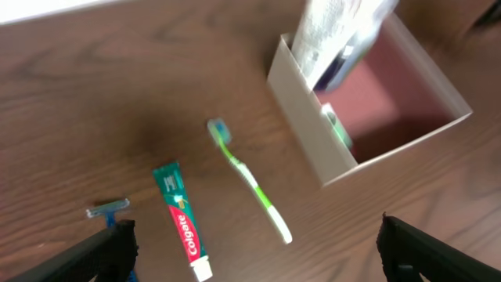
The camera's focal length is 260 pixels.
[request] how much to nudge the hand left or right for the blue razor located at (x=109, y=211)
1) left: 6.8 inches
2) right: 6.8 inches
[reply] 1
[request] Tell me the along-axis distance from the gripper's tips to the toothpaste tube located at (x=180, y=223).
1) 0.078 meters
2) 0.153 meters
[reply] 2
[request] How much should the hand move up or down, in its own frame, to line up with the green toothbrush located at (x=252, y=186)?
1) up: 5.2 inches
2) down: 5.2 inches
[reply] 2
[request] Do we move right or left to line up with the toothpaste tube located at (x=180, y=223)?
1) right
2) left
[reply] 2
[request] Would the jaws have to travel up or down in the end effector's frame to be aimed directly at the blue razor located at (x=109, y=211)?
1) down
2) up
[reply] 1
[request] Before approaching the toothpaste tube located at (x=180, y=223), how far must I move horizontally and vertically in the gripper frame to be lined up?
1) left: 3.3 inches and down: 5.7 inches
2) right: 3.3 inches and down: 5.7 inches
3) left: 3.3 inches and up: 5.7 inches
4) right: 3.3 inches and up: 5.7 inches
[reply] 1
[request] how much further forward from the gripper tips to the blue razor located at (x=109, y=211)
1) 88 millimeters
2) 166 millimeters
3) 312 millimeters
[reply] 2
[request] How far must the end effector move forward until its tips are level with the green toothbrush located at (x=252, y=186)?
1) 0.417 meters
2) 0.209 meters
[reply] 2
